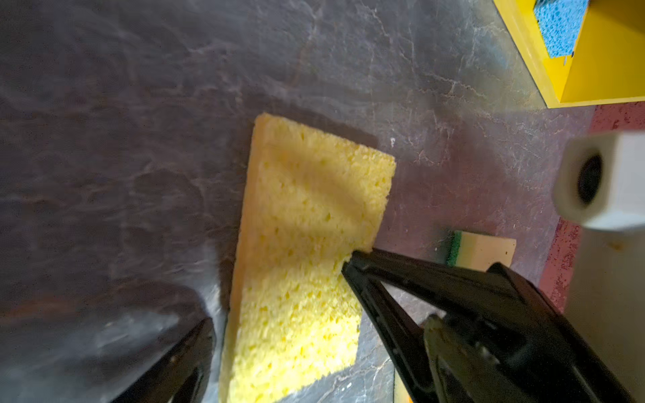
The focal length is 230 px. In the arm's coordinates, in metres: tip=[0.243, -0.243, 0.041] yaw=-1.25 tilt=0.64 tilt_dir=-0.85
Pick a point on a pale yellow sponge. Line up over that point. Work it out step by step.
Pale yellow sponge: at (319, 181)
Going straight down, the gripper lands at: (295, 304)
Offset right in the picture ≈ 0.013 m
Offset up in the picture ≈ 0.055 m
Picture right, in the arm's axes = (cos(yaw), sin(yaw)) = (cos(-1.25), sin(-1.25)) = (0.315, -0.949)
Picture up, in the arm's axes = (-sin(yaw), cos(yaw)) = (0.949, 0.315)
Move = offset right × picture right + offset up × picture up = 0.013 × (0.315, -0.949) + 0.055 × (0.949, 0.315) = (0.056, 0.005) m
New position = tip + move = (0.243, -0.243) + (0.056, 0.005) = (0.299, -0.238) m
Distance to move = √(0.056² + 0.005²) = 0.056 m
Lined up before the move (within 0.02 m)? 0.056 ≥ 0.02, so no
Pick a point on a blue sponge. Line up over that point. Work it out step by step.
Blue sponge: at (558, 14)
Going straight down, the gripper lands at: (295, 304)
Offset right in the picture ≈ 0.254 m
Offset up in the picture ≈ 0.173 m
Picture right, in the arm's axes = (cos(yaw), sin(yaw)) = (cos(-1.25), sin(-1.25)) = (0.315, -0.949)
Picture up, in the arm's axes = (-sin(yaw), cos(yaw)) = (0.949, 0.315)
Move = offset right × picture right + offset up × picture up = 0.254 × (0.315, -0.949) + 0.173 × (0.949, 0.315) = (0.244, -0.187) m
New position = tip + move = (0.243, -0.243) + (0.244, -0.187) = (0.487, -0.430) m
Distance to move = √(0.244² + (-0.187)²) = 0.307 m
Lined up before the move (within 0.02 m)? 0.307 ≥ 0.02, so no
